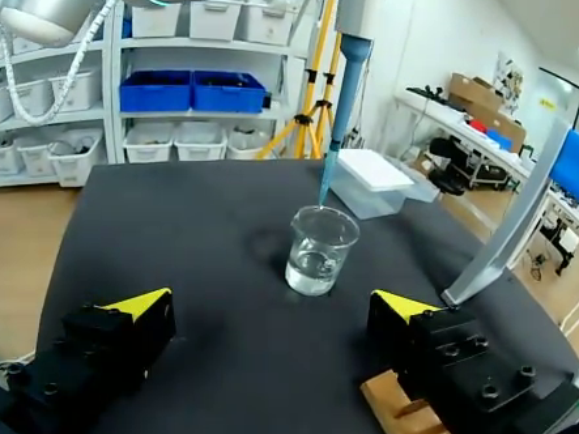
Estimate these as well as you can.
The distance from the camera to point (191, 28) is 111.3 cm.
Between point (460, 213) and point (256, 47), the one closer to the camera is point (256, 47).
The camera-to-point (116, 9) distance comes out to 91.7 cm.
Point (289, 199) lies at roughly 44.8 cm from the camera.
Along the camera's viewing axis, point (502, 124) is 221.0 cm out.
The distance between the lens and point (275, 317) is 27.0 cm.
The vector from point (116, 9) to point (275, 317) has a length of 160.1 cm.
